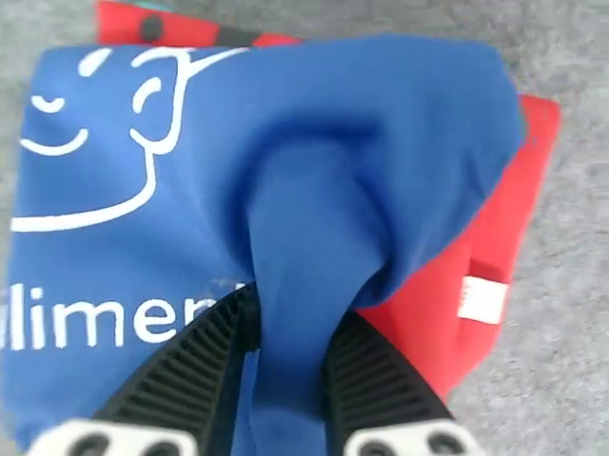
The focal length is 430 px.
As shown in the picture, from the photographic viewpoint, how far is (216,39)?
0.159 metres

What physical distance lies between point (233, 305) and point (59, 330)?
2.19 inches

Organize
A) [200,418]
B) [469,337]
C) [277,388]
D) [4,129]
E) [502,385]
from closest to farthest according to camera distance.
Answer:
[200,418]
[277,388]
[469,337]
[4,129]
[502,385]

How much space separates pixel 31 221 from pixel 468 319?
0.467ft

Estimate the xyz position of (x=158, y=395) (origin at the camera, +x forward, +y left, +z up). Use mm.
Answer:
(86, 31, -33)

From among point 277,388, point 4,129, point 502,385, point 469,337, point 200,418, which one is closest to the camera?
point 200,418

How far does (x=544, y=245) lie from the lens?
20.1cm

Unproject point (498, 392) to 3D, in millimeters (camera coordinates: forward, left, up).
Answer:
(214, -92, -82)

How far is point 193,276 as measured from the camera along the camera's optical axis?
132mm

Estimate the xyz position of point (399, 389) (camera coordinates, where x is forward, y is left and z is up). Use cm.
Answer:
(9.0, -1.8, -3.4)

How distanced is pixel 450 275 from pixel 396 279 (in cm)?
2.0

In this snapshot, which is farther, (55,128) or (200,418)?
(55,128)

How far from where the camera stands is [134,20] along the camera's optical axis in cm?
15.8

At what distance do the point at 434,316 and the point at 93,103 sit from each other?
0.117 metres

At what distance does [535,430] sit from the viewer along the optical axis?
0.220m

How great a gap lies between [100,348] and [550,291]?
193mm

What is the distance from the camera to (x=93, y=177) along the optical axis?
0.125m

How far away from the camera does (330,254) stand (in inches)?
4.40

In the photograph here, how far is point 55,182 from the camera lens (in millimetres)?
124

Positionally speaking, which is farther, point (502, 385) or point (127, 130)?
point (502, 385)

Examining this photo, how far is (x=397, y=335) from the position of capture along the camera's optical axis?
0.129 m

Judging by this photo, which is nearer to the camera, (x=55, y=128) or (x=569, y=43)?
(x=55, y=128)
